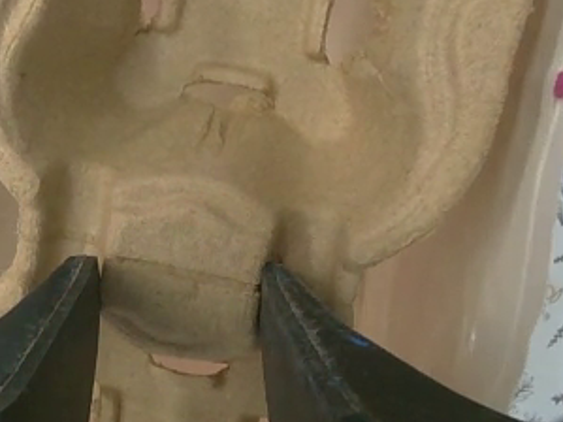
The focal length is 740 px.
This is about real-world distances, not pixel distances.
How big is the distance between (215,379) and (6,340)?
2.84 inches

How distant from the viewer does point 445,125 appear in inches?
5.40

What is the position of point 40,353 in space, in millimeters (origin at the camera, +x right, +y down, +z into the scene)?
(-30, 18, 91)

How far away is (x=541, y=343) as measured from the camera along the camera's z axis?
40.2 centimetres

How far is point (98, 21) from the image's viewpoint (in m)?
0.158

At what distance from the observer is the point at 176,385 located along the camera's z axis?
0.162m

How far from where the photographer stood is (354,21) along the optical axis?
0.169m

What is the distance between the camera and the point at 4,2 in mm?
134

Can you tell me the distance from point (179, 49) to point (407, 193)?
0.069 meters

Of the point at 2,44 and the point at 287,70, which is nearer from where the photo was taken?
the point at 2,44

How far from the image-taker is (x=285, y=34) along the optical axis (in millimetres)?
174

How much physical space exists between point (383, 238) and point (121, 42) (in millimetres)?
76

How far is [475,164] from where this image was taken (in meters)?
0.139

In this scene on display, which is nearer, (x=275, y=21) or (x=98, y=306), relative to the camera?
(x=98, y=306)

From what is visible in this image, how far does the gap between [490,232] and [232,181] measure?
2.01 inches

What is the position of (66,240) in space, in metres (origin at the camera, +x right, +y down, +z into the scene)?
(-0.044, 0.006, 0.149)

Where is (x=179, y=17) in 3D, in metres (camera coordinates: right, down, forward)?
(-0.024, -0.046, 0.173)

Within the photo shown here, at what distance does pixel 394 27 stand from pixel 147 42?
0.059 metres

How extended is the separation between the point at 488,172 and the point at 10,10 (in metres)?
0.098

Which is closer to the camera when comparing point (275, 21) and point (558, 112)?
point (558, 112)

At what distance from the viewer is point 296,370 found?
3.85 inches
